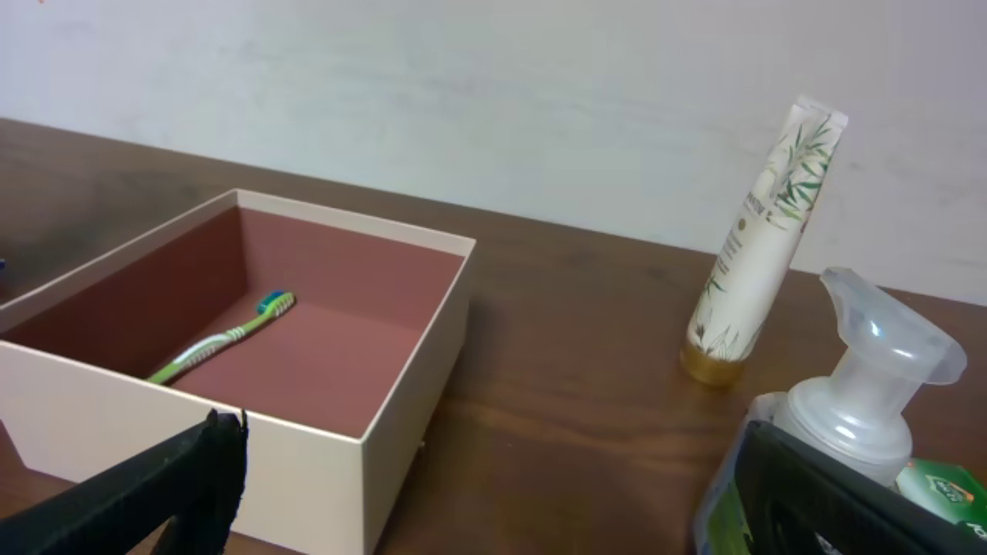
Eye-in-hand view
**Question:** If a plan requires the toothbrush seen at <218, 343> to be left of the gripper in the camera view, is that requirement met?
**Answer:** yes

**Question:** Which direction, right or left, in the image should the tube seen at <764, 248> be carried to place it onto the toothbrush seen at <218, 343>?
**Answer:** left

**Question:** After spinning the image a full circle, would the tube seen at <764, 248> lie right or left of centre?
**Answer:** right

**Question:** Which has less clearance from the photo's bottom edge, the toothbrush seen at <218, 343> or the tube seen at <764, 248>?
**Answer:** the toothbrush

